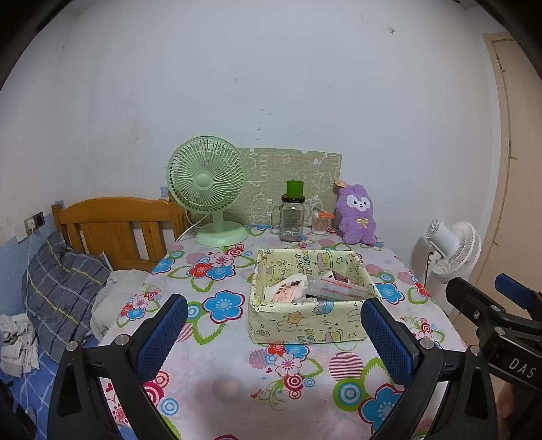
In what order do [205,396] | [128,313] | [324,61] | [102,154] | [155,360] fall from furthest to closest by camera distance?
[102,154]
[324,61]
[128,313]
[205,396]
[155,360]

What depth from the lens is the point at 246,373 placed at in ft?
0.841

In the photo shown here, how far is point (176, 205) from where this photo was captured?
706 millimetres

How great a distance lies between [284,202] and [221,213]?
20.1 cm

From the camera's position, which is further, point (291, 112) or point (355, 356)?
point (291, 112)

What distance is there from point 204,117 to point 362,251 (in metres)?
0.702

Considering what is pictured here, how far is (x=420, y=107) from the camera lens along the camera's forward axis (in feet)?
1.896

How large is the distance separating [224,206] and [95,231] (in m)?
0.782

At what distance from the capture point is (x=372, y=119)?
621mm

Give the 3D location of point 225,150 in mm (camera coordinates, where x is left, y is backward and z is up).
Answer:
(118, -475, 212)

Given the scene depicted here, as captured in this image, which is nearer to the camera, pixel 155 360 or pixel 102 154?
pixel 155 360

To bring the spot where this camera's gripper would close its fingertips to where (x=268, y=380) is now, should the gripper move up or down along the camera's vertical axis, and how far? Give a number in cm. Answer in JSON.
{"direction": "down", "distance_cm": 17.1}

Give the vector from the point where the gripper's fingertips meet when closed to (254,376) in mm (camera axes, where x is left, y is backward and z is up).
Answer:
(26, -123, -168)

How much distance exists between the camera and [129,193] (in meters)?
0.718

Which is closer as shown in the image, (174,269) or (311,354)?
(311,354)

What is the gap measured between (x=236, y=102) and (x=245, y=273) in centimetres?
56.6

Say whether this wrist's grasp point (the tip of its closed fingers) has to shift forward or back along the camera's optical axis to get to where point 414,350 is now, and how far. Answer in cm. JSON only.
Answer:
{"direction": "back", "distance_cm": 7.2}

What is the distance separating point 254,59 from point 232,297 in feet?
2.486

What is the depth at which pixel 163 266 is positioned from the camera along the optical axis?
0.500 metres

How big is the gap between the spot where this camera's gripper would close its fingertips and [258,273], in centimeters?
21.0

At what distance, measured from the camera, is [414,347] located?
0.060 meters

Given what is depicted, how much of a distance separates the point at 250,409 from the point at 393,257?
1.896ft

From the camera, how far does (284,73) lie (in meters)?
0.558

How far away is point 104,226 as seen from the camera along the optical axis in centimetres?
74.7

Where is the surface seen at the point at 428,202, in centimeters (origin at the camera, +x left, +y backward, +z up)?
(-70.3, -74.8, 15.4)

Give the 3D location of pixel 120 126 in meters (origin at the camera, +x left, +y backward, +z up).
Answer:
(0.633, -0.597, 0.457)

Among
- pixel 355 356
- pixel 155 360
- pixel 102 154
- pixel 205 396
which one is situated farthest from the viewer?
pixel 102 154
